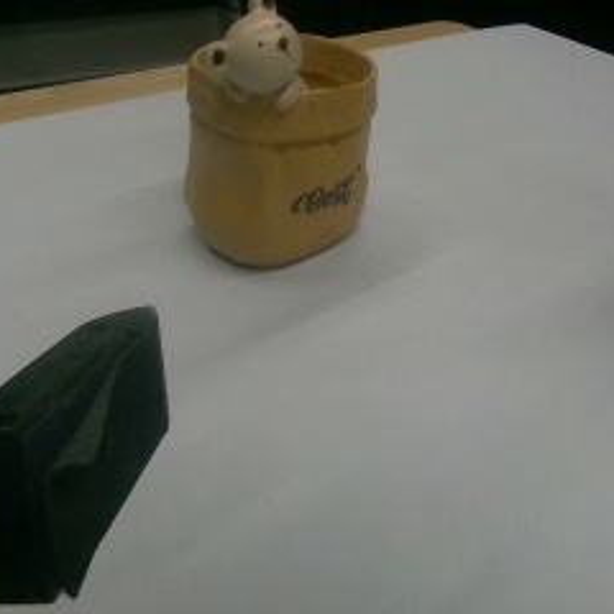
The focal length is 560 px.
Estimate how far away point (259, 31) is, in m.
0.181
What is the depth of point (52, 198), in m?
0.276
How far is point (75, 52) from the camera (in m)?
1.505
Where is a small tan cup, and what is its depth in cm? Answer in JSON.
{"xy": [277, 177], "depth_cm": 21.6}
